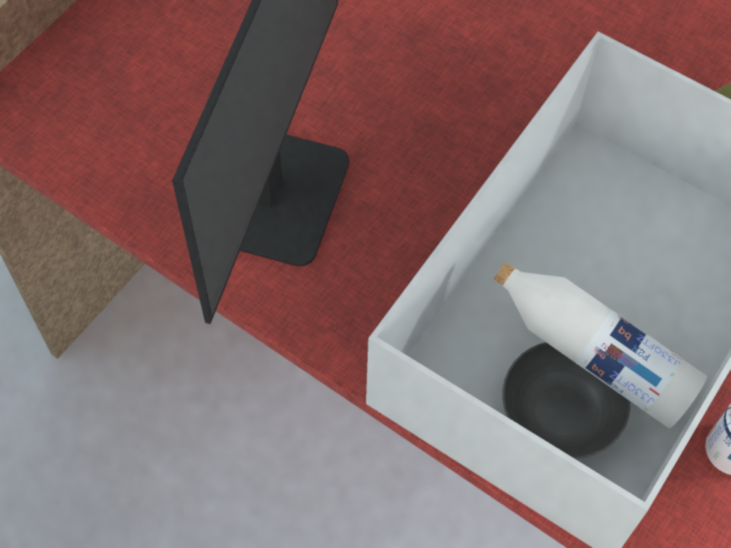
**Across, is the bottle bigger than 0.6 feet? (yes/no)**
no

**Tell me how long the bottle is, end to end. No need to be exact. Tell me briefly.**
It comes to about 1 foot.

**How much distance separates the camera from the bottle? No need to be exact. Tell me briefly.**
About 5 feet from the camera.

